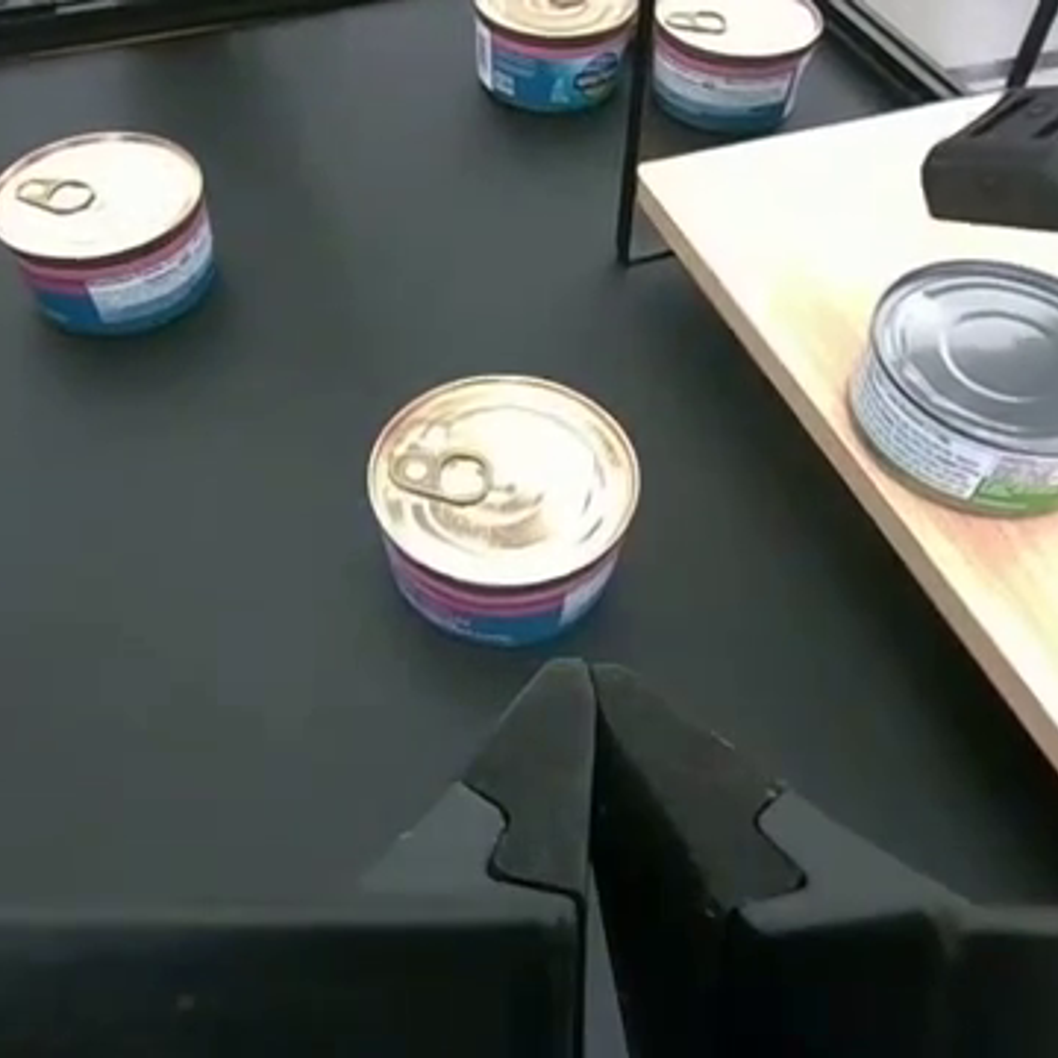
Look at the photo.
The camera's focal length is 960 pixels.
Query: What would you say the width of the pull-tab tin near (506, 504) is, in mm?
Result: 84
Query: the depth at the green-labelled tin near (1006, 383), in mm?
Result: 287
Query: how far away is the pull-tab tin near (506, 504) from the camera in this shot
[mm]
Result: 297
